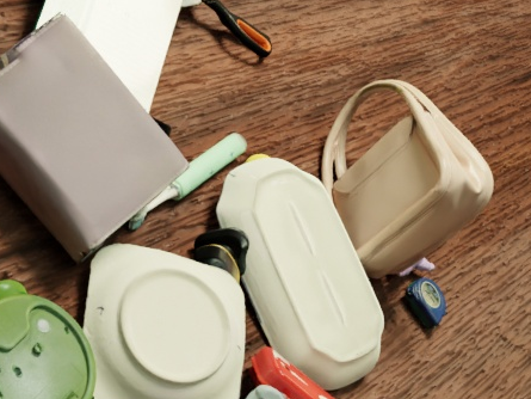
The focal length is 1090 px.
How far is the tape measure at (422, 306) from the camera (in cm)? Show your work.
Edge pixels: (410, 283), (439, 324)
Physical size across the line of sight ≈ 6.2 cm
Apparent size = √((439 − 410)² + (324 − 283)²) = 50 px
Distance = focal length × physical size ÷ apparent size = 1090 × 6.2 ÷ 50 = 135.2 cm
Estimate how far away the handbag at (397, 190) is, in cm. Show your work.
Edge pixels: (348, 99), (451, 238)
Physical size across the line of sight ≈ 20.4 cm
Apparent size = √((451 − 348)² + (238 − 99)²) = 173 px
Distance = focal length × physical size ÷ apparent size = 1090 × 20.4 ÷ 173 = 128.5 cm
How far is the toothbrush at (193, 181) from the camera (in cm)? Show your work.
Edge pixels: (126, 224), (244, 137)
Physical size across the line of sight ≈ 15.8 cm
Apparent size = √((244 − 126)² + (224 − 137)²) = 147 px
Distance = focal length × physical size ÷ apparent size = 1090 × 15.8 ÷ 147 = 117.2 cm
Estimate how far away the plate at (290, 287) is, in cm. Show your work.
Edge pixels: (250, 157), (354, 383)
Physical size across the line of sight ≈ 26.9 cm
Apparent size = √((354 − 250)² + (383 − 157)²) = 249 px
Distance = focal length × physical size ÷ apparent size = 1090 × 26.9 ÷ 249 = 117.8 cm
